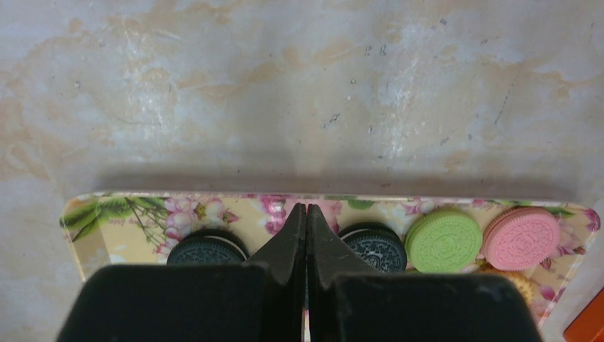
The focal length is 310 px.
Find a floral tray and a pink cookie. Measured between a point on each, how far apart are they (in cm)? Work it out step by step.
Floral tray: pixel (125, 227), depth ≈ 17.7 cm
Pink cookie: pixel (523, 231), depth ≈ 17.9 cm
Offset across the image ≈ 23.3 cm
Depth offset = 17.9 - 17.7 = 0.2 cm
Distance = sqrt(offset across the image^2 + depth offset^2) = sqrt(23.3^2 + 0.2^2) = 23.3 cm
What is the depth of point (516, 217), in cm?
17.5
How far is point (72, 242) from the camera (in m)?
0.165
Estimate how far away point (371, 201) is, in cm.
17.4
